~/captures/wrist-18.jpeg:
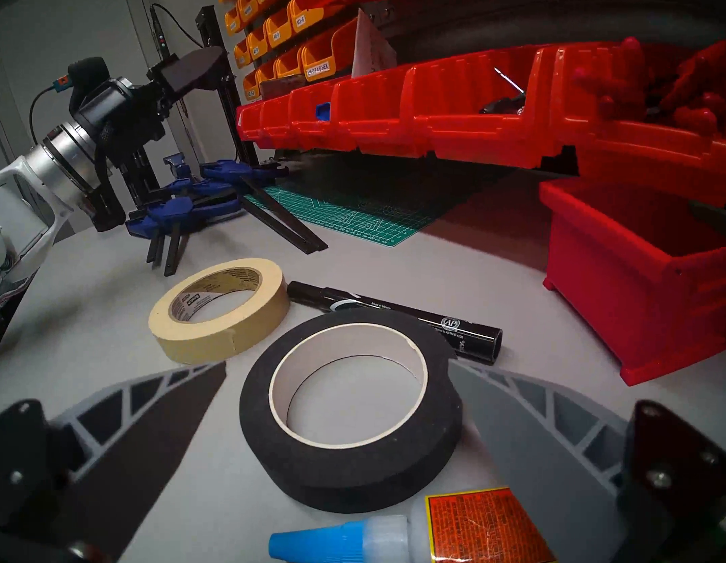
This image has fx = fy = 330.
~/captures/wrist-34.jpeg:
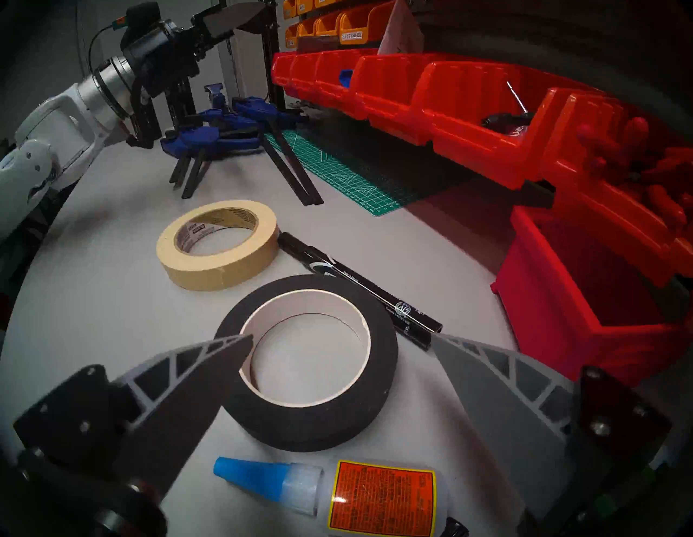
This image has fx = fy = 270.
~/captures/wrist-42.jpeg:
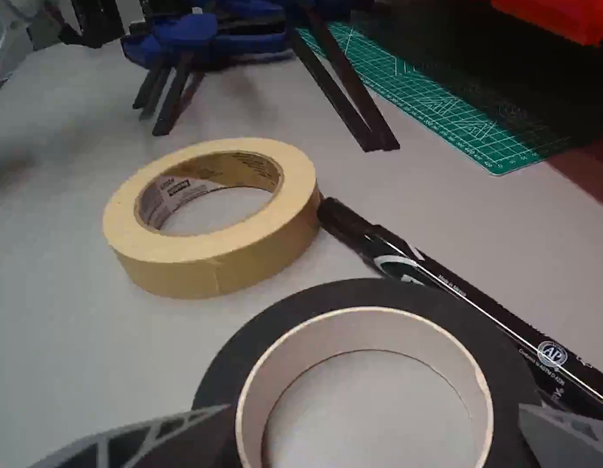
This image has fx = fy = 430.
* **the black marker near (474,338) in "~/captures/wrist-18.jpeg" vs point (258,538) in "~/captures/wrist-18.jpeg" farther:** the black marker near (474,338) in "~/captures/wrist-18.jpeg"
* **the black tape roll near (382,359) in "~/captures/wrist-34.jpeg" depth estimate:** 145 mm
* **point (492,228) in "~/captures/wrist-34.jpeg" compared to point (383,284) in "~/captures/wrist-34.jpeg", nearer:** point (383,284) in "~/captures/wrist-34.jpeg"
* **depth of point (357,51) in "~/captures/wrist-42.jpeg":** 462 mm
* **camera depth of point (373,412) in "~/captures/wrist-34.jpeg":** 133 mm
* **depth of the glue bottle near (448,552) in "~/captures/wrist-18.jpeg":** 96 mm
